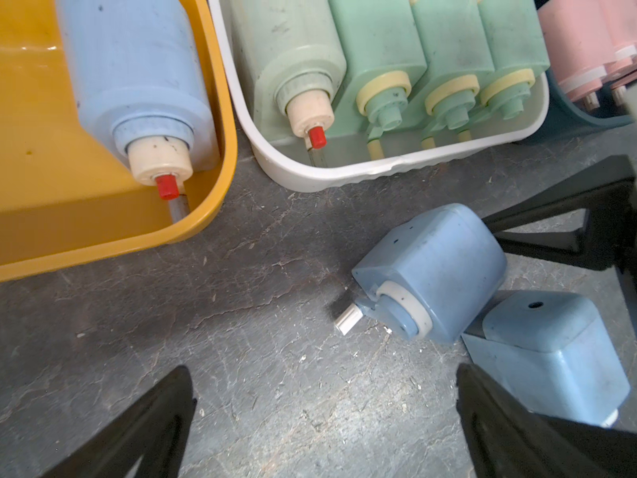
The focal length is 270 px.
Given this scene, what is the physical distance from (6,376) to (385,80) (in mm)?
269

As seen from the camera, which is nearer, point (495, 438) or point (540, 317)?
point (495, 438)

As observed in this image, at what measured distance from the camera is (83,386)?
16.2 centimetres

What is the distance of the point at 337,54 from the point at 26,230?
20.7cm

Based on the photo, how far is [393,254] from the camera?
0.516 feet

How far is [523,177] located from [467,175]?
7.1 cm

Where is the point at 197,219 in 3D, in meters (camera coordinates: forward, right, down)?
(0.128, -0.058, -0.009)

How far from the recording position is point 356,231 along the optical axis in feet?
0.721

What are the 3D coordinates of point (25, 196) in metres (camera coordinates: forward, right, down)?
(0.165, -0.181, -0.024)

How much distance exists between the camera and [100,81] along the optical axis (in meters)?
0.107

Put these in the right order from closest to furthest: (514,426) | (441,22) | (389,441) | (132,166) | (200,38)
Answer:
1. (514,426)
2. (132,166)
3. (200,38)
4. (441,22)
5. (389,441)

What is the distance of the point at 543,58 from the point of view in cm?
18.5

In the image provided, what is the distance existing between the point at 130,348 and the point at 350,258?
159 millimetres

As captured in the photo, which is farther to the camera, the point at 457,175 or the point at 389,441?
the point at 457,175

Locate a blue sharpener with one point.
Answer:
(432,273)

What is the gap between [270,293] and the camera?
19.6 cm

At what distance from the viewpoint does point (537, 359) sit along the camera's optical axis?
0.544 feet

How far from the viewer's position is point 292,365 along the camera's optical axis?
0.633 feet
